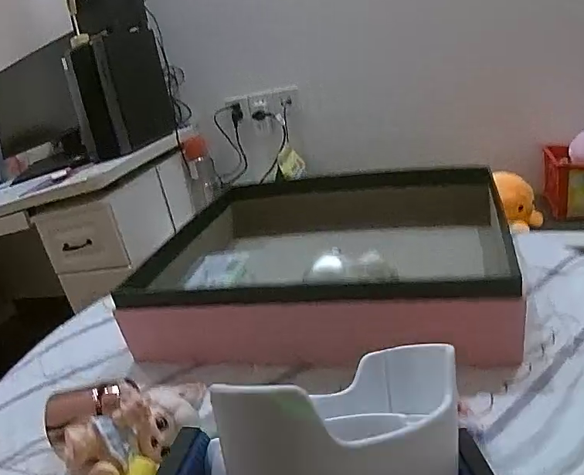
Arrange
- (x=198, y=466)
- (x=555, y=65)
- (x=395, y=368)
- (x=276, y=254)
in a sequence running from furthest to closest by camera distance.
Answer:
(x=555, y=65)
(x=276, y=254)
(x=395, y=368)
(x=198, y=466)

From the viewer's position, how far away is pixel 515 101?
1.240m

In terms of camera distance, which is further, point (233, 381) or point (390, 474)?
point (233, 381)

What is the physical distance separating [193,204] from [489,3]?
1091mm

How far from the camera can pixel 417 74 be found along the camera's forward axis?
4.270ft

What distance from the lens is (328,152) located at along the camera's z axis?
1.478 metres

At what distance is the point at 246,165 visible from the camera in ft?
5.138

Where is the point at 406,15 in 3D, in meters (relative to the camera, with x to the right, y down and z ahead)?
(0.313, -0.649, 1.239)

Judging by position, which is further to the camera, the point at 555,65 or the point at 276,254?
the point at 555,65

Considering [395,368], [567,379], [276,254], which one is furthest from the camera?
[276,254]

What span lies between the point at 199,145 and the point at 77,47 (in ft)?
1.639

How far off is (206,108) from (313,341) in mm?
1378

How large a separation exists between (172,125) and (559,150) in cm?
118.6

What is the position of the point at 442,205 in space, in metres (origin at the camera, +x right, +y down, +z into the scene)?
(0.145, -0.034, 0.448)

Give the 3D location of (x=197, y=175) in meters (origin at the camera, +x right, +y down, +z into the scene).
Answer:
(-0.299, -0.201, 1.491)

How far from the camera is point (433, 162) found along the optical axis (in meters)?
1.389

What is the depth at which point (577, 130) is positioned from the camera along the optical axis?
1.206 metres

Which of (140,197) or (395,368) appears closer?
(395,368)

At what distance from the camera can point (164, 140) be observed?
54.44 inches

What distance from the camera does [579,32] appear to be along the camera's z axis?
3.587 ft

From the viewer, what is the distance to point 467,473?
0.083m

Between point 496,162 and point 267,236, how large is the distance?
1.063m

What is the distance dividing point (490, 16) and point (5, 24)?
6.018 ft
